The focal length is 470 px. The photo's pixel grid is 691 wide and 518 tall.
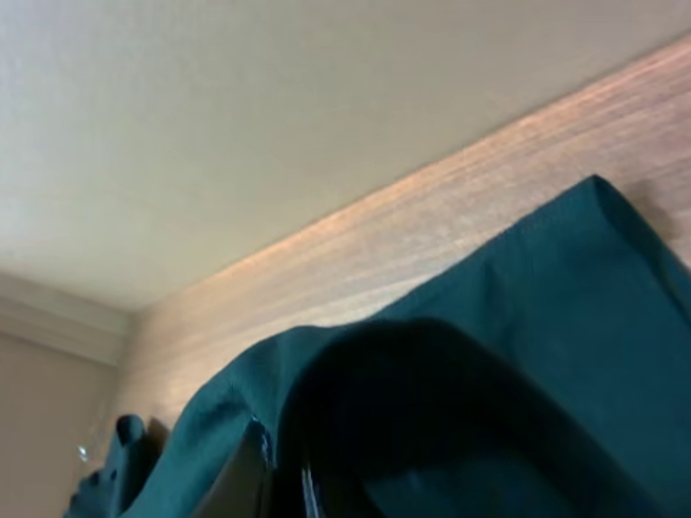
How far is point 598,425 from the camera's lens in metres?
0.219

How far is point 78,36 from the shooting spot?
0.286 meters

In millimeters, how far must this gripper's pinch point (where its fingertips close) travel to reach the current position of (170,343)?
656

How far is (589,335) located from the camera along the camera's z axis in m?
0.240

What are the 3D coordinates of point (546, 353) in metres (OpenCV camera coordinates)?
(0.102, 0.048, 0.251)

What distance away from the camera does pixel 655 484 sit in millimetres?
197

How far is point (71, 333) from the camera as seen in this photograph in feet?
2.702

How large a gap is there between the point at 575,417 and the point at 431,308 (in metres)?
0.108

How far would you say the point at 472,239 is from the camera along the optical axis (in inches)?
12.51

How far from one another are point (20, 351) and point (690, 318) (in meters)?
0.928

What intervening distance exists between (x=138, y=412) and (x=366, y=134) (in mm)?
573

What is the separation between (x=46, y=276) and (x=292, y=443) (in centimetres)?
83.5

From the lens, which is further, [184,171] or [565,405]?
[184,171]

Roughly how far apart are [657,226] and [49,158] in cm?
47.4

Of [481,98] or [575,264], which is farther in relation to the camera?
[481,98]

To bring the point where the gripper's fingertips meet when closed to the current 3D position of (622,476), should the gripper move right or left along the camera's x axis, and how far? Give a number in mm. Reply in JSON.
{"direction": "right", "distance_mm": 123}

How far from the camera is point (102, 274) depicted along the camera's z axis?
70.7cm

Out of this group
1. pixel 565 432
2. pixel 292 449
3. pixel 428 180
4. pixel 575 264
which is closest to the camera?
pixel 292 449

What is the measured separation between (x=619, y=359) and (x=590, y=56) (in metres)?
0.168

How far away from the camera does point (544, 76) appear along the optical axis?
29.3 cm

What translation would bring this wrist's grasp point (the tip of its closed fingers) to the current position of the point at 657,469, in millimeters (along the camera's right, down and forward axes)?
(133, 49, 104)

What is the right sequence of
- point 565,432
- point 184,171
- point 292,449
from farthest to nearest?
point 184,171 > point 565,432 > point 292,449

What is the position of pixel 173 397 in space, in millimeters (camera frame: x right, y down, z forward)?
(-230, 186, 603)

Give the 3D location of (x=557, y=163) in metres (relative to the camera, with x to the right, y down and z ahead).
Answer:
(0.125, -0.057, 0.290)

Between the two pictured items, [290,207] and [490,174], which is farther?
[290,207]

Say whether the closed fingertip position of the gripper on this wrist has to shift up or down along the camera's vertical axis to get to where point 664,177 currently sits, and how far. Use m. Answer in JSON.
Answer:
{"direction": "up", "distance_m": 0.074}

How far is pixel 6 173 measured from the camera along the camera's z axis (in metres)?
0.449
